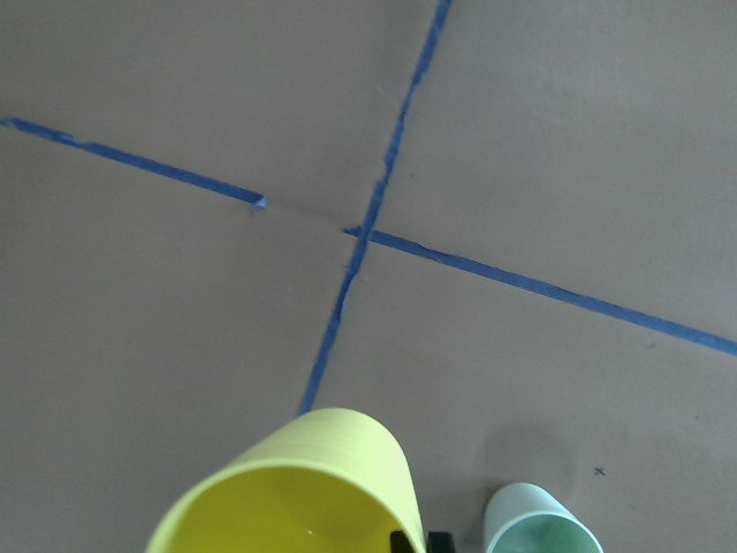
1. the depth at point column 715, row 133 in centimetres? Just the number.
41.6
2. is point column 720, row 371 closer than 20 centimetres to the camera
Return a boolean.
false
3. Tell me the distance from the viewpoint to point column 331, row 19. Measure in centimetres. Just the number.
44.8
4. What is the Euclidean distance between point column 152, row 229 and point column 331, row 19 in centimetres? Just the number.
23.4
5. Point column 666, row 67 — depth in centimetres? Just the number.
42.1
6. How far off is point column 152, row 229 from whoever took this picture in centimetres? Just the number.
45.7
